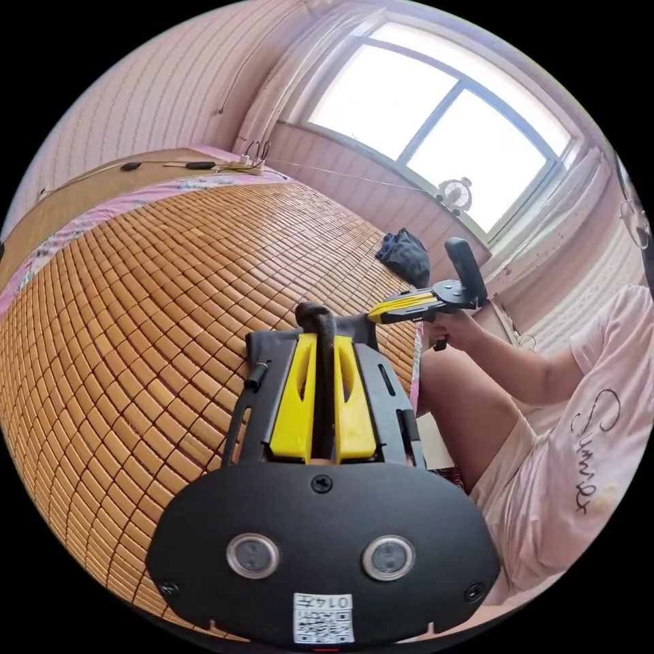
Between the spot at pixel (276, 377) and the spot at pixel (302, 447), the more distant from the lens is the spot at pixel (276, 377).
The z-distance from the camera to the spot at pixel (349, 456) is sixty millimetres.
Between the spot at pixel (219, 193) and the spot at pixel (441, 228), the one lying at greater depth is the spot at pixel (441, 228).
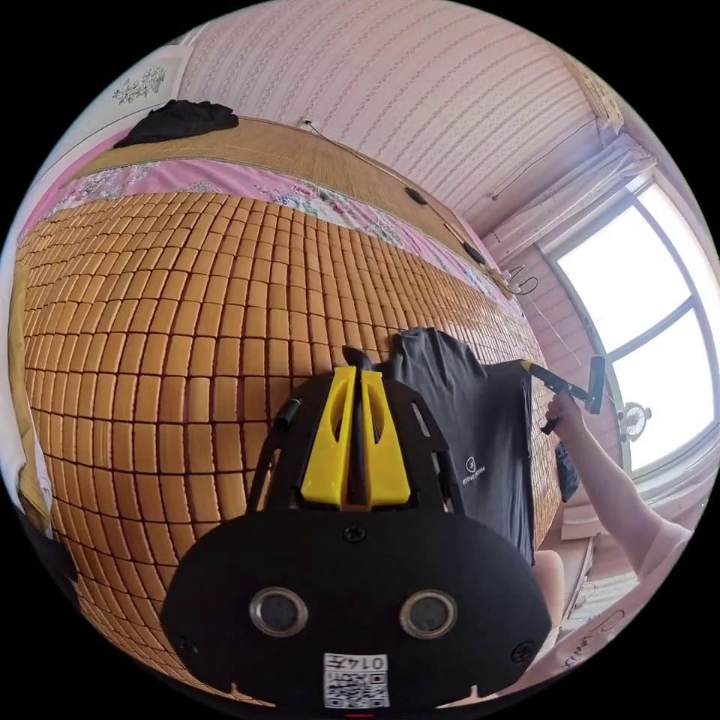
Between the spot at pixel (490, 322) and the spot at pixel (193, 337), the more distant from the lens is the spot at pixel (490, 322).
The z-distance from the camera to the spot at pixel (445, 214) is one thousand seventy-one millimetres.
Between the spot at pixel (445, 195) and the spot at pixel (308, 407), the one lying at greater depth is the spot at pixel (445, 195).
